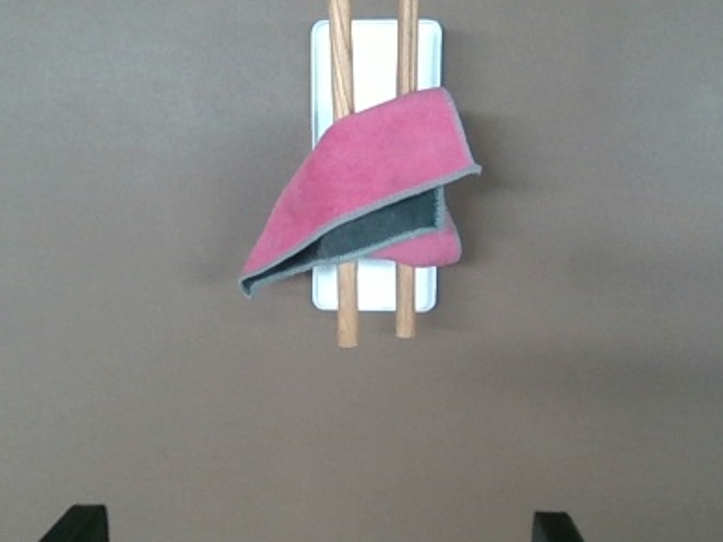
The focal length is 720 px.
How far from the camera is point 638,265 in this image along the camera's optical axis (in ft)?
2.001

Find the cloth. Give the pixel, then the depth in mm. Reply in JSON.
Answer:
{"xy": [363, 191], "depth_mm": 474}

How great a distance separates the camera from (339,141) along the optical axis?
476 mm

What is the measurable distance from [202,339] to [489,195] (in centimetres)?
28.2

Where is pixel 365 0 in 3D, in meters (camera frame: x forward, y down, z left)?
(0.589, -0.221, -0.003)

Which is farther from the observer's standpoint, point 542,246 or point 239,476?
point 239,476

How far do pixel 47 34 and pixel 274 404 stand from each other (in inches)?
14.71

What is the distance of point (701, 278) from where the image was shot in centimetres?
60.8

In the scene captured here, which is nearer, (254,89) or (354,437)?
(254,89)

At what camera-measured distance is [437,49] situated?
1.906 feet

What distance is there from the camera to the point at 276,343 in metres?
0.639

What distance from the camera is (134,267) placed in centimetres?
63.6

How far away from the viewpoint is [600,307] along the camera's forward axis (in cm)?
61.8

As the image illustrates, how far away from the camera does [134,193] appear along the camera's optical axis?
2.052ft

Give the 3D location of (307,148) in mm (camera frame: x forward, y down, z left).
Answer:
(611, -103, 45)

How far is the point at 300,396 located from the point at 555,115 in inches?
12.94

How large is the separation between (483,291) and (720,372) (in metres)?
0.220
